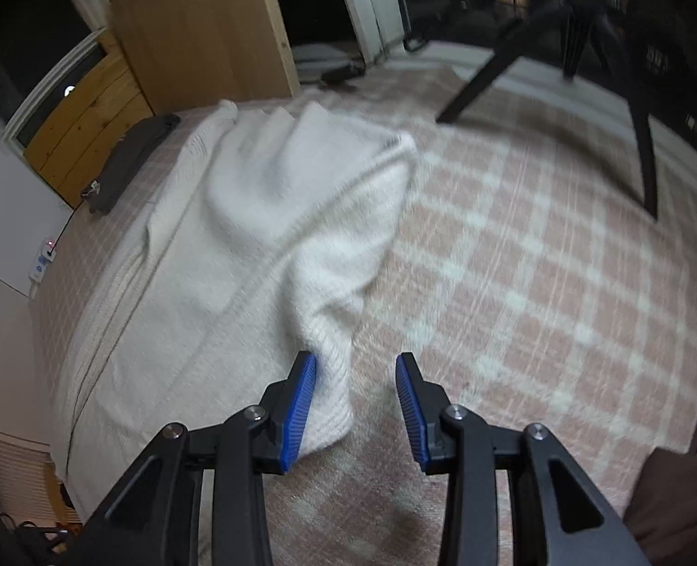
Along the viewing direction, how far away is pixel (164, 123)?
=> Close to 14.0 in.
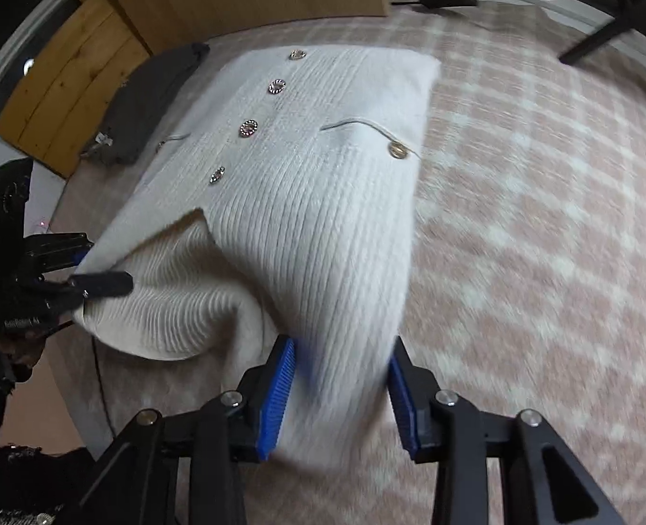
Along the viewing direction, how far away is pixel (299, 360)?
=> Close to 4.5 in.
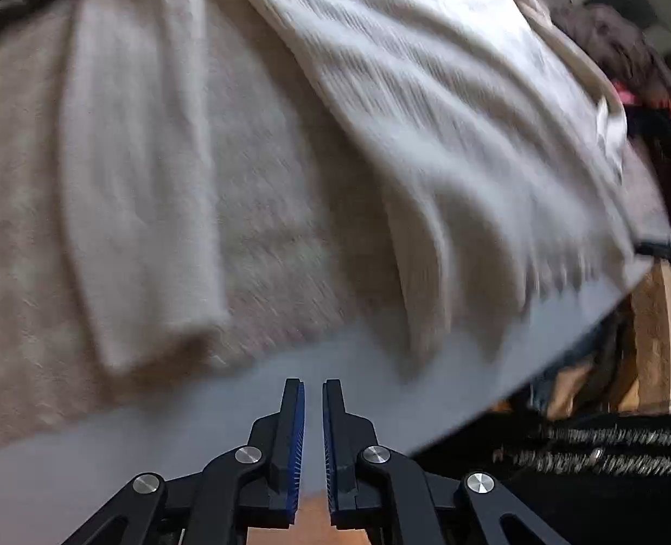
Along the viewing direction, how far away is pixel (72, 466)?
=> Close to 4.0 in.
